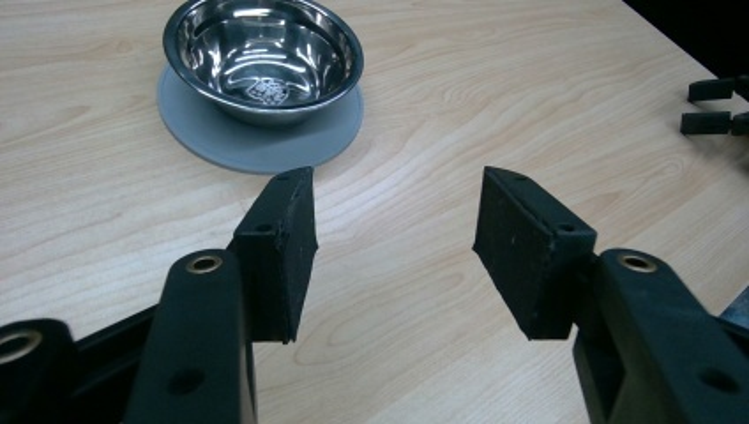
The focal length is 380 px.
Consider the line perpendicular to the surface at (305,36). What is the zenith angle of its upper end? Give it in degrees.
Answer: 65
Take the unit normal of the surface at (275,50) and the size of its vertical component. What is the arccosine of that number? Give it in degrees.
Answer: 53
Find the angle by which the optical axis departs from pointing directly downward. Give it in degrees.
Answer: 34
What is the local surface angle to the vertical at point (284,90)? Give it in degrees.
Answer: 86
